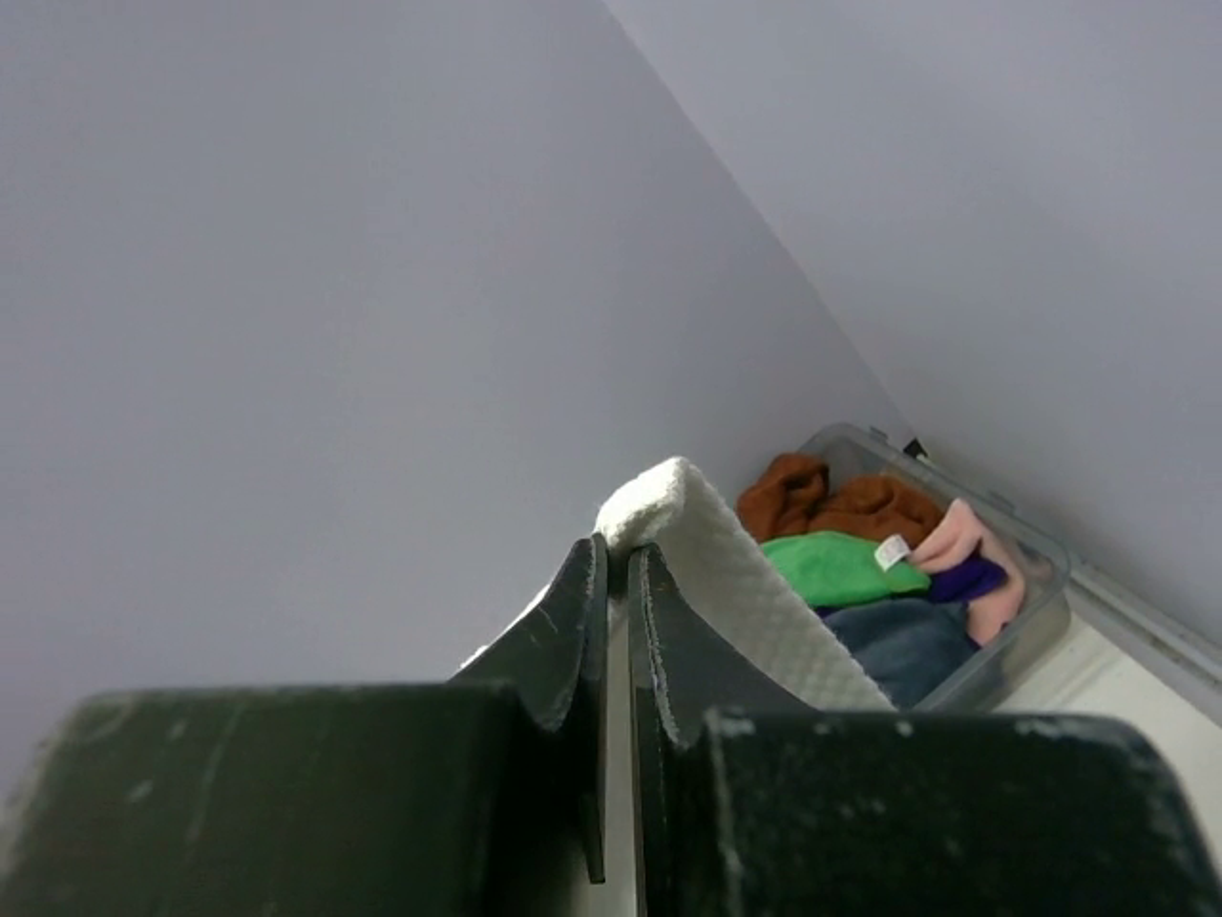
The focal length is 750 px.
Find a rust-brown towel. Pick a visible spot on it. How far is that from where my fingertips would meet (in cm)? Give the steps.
Where the fingertips would meet: pixel (619, 561), depth: about 14.9 cm
Rust-brown towel: pixel (875, 507), depth: about 85.8 cm
Ahead = object depth - fingertip depth = 85.8 - 14.9 = 70.9 cm
Right of the fingertips: about 28.6 cm
Down from the fingertips: about 2.4 cm
Straight-line distance = sqrt(ahead^2 + right^2 + down^2) = sqrt(70.9^2 + 28.6^2 + 2.4^2) = 76.5 cm
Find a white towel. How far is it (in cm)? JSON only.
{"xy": [669, 507], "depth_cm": 13.5}
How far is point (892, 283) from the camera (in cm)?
68.3
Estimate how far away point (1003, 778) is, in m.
0.03
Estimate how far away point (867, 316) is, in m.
0.80
